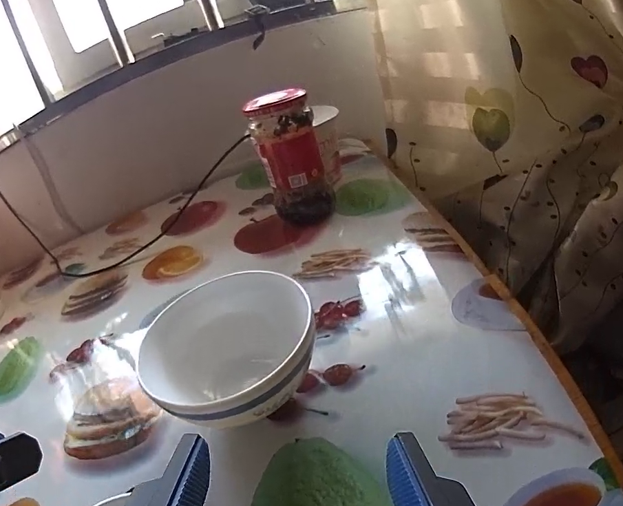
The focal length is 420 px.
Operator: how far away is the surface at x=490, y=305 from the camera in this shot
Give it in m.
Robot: 0.281
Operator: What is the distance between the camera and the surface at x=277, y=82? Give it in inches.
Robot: 23.1
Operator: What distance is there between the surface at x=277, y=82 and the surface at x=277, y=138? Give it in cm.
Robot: 23.7
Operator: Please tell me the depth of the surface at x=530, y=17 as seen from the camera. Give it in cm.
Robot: 41.9
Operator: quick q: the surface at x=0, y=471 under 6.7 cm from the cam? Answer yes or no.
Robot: no
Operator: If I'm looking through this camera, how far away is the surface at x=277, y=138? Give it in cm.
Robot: 39.7
